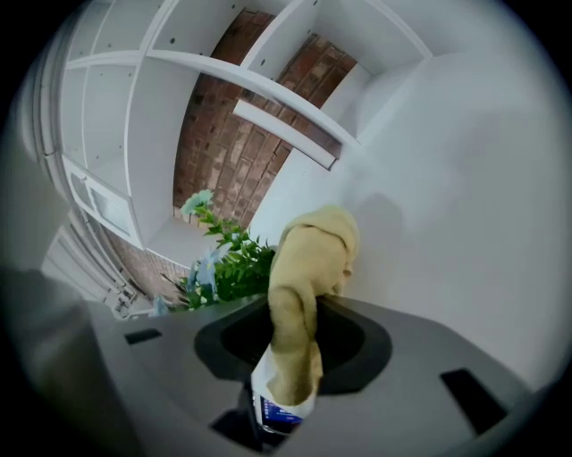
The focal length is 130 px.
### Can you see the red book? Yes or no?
No.

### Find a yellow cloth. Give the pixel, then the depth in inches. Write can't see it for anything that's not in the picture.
[308, 260], 3.8 inches

